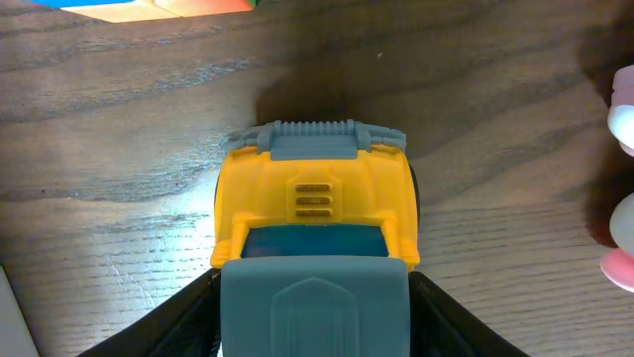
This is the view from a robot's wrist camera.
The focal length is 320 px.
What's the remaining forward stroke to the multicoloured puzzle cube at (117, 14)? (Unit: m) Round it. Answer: ~0.04 m.
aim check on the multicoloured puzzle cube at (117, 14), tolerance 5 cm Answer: No.
